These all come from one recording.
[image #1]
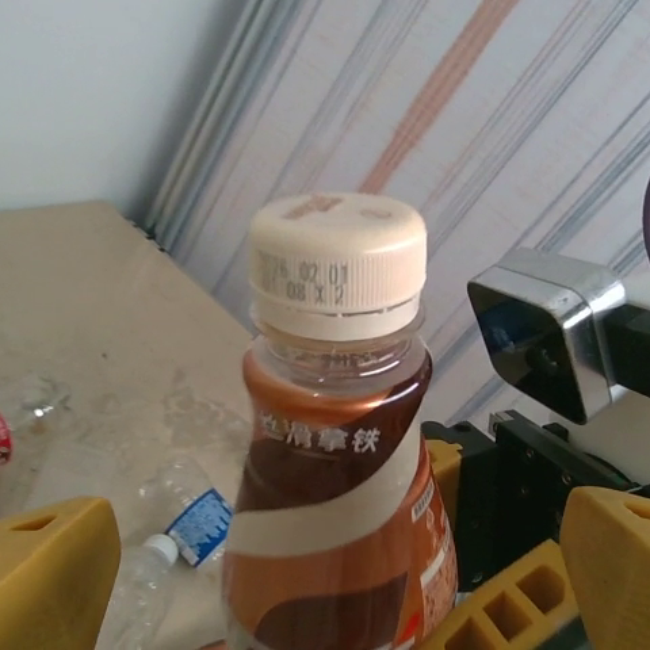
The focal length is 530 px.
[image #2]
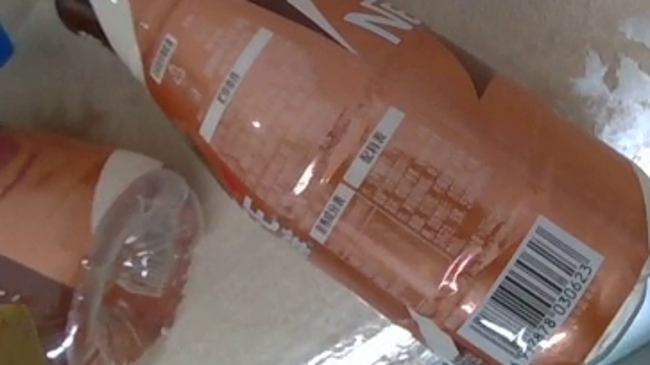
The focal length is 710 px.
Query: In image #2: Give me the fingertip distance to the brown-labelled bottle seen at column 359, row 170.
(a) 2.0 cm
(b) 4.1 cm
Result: b
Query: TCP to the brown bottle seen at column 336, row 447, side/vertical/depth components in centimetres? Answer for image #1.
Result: Right 0.0 cm; up 1.0 cm; forward 0.6 cm
